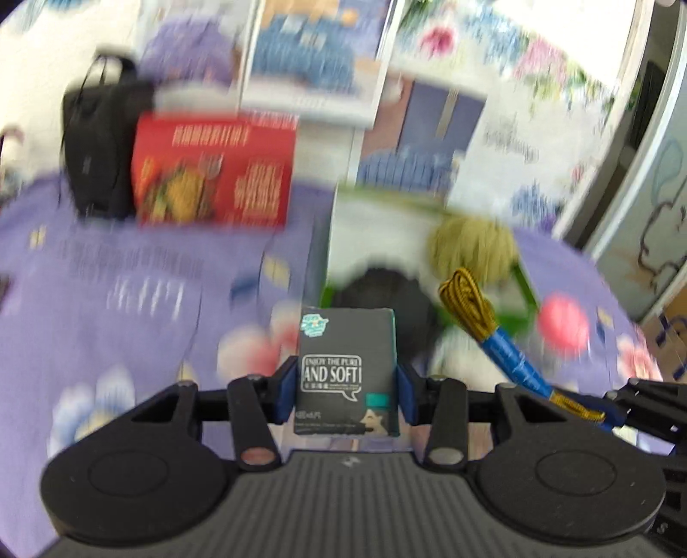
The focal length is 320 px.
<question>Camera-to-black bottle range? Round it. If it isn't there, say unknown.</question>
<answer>unknown</answer>
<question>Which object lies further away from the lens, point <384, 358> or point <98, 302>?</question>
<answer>point <98, 302></answer>
